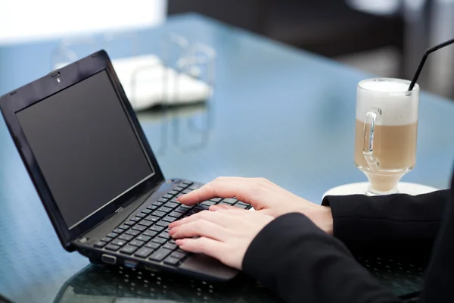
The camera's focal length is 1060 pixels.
Please work out how wide the glass mug is. Answer: 0.08 metres
What length does the glass mug have? Answer: 0.15 metres
Give the depth of the glass mug relative to the camera. Answer: 1.35 metres
